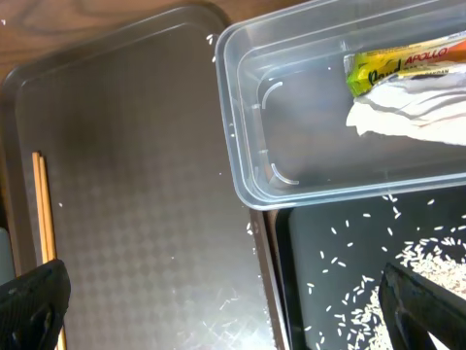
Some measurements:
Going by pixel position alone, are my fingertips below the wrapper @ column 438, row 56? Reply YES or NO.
YES

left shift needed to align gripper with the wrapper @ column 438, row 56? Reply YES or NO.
NO

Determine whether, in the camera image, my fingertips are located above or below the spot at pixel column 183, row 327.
above

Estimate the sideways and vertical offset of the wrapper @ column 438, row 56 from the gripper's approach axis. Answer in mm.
right by 178; up by 52

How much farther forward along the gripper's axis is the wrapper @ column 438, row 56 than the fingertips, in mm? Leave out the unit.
203

